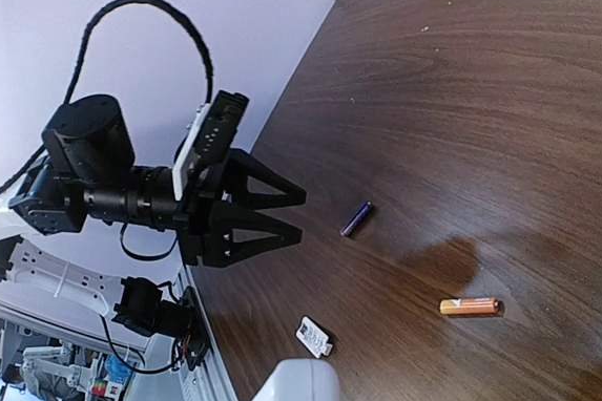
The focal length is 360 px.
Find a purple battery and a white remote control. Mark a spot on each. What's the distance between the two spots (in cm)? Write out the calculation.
Purple battery: at (367, 208), depth ≈ 34.5 cm
White remote control: at (312, 337), depth ≈ 34.6 cm
Offset across the image ≈ 13.9 cm
Depth offset = 34.6 - 34.5 = 0.1 cm
Straight-line distance = sqrt(offset across the image^2 + depth offset^2) = sqrt(13.9^2 + 0.1^2) = 13.9 cm
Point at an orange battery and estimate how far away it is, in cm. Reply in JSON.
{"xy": [453, 305], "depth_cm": 22.5}
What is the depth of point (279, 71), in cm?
73.3
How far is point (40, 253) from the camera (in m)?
0.469
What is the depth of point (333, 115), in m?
0.479
